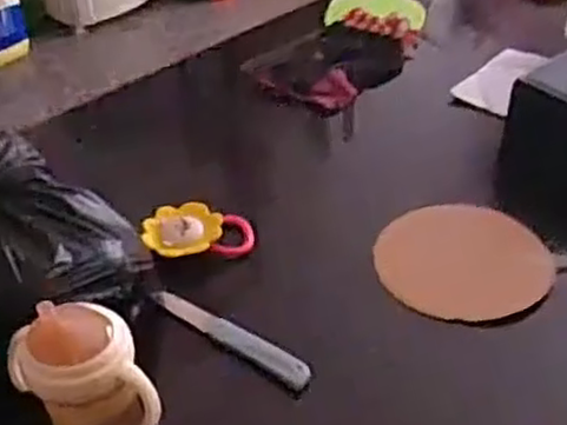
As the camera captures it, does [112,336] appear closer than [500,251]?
Yes

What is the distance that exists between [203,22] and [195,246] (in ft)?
5.51

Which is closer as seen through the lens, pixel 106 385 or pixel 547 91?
pixel 106 385

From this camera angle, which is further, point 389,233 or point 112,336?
point 389,233

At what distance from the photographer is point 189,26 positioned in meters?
2.35

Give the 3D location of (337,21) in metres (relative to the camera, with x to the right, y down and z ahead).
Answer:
(0.077, -0.270, 1.194)

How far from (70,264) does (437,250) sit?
0.35 meters

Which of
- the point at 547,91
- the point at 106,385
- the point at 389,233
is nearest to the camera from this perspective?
the point at 106,385

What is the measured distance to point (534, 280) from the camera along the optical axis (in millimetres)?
755

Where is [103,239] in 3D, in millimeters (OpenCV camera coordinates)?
(-148, 22, 677)

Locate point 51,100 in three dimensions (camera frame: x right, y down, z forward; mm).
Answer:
(-465, -223, 1670)

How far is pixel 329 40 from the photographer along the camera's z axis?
1190 mm

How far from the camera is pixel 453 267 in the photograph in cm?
78.0

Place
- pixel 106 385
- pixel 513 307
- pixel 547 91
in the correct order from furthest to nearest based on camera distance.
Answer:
pixel 547 91, pixel 513 307, pixel 106 385

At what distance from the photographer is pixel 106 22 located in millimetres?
2294

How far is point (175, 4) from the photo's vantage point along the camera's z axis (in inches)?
95.81

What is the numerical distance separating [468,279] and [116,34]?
172.7 centimetres

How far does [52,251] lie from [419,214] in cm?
36.6

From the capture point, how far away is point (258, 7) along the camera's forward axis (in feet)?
8.02

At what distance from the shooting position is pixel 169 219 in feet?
2.69

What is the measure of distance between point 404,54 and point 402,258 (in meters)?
0.44

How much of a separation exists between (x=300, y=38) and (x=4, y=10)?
3.597 ft

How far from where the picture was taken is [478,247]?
31.39 inches
